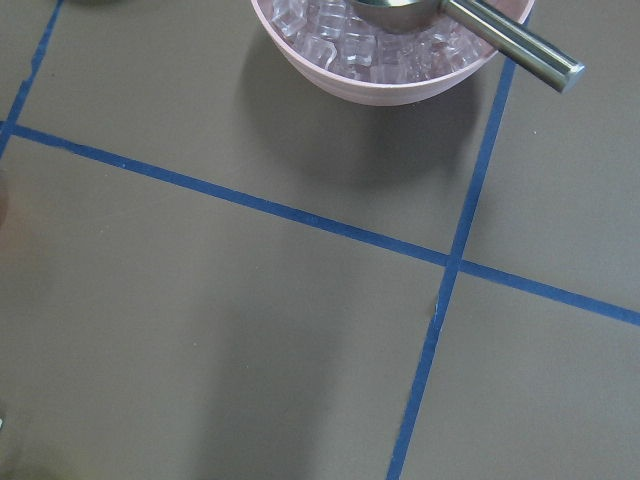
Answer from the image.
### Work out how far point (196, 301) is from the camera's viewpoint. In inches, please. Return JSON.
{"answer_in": 14.6}

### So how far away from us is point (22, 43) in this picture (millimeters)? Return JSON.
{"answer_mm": 412}

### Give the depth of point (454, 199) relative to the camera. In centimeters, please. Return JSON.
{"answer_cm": 37.5}

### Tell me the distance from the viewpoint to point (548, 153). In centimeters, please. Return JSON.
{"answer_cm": 37.8}

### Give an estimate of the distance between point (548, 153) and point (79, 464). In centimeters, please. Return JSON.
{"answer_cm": 44.7}

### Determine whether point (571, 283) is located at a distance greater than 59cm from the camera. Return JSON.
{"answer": false}

